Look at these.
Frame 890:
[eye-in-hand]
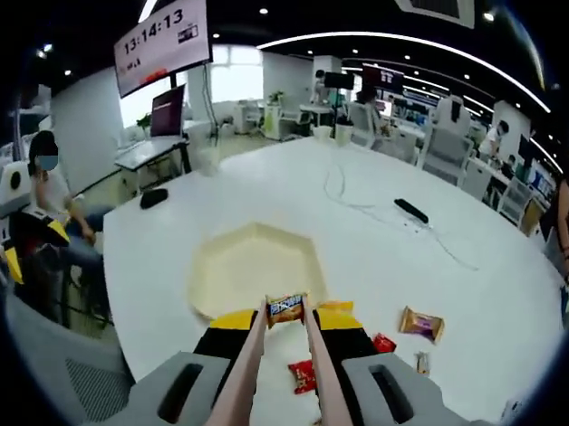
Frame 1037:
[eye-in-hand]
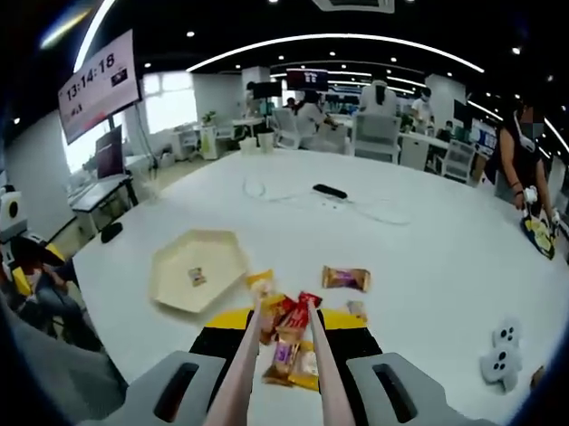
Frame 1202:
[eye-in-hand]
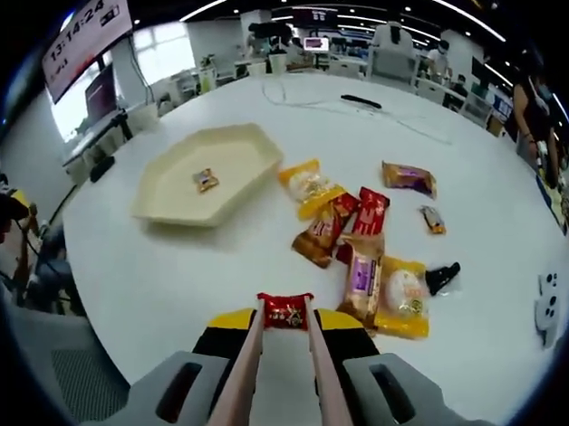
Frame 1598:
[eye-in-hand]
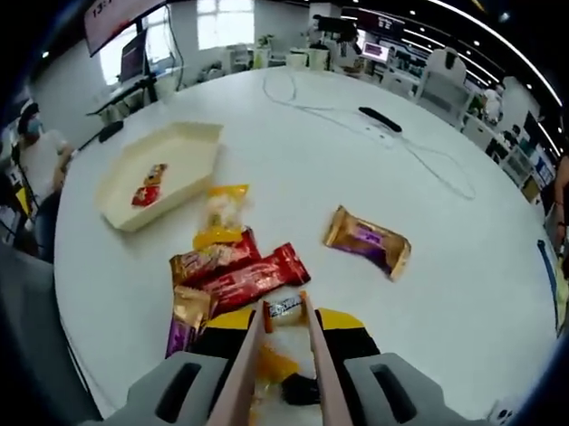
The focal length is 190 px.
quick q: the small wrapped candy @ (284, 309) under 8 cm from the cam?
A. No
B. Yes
A. No
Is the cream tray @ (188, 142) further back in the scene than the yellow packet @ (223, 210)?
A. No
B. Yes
B. Yes
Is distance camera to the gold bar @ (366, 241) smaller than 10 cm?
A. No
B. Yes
A. No
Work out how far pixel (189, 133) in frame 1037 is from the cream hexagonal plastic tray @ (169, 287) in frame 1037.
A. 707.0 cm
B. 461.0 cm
B. 461.0 cm
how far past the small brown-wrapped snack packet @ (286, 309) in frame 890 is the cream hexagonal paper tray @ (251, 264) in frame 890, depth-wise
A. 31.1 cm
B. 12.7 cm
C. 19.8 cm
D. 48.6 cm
C. 19.8 cm
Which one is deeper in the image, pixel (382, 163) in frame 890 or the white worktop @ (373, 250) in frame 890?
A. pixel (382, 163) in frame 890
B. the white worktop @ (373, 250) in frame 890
A. pixel (382, 163) in frame 890
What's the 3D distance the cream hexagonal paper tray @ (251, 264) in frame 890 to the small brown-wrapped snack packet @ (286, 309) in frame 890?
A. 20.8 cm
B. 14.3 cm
A. 20.8 cm
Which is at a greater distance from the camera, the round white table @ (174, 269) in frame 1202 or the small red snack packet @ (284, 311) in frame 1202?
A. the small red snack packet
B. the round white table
B. the round white table
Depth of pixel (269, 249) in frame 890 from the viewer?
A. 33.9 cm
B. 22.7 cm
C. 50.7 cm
A. 33.9 cm
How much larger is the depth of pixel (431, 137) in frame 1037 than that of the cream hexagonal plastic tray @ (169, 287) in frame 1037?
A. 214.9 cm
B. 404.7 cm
A. 214.9 cm
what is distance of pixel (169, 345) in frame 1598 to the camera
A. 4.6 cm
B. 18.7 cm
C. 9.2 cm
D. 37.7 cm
C. 9.2 cm
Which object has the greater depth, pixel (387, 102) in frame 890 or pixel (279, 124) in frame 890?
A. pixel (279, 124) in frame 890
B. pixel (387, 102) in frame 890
A. pixel (279, 124) in frame 890
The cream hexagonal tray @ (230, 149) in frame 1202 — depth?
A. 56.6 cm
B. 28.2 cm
B. 28.2 cm
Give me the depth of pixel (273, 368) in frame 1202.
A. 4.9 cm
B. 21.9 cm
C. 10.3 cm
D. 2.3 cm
C. 10.3 cm
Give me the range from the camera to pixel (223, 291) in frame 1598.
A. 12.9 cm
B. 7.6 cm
A. 12.9 cm
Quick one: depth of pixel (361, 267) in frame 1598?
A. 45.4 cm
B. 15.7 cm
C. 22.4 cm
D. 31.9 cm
B. 15.7 cm
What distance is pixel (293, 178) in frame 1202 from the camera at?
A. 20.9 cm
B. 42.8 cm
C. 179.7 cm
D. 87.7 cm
A. 20.9 cm
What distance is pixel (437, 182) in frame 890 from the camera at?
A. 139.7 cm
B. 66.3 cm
B. 66.3 cm
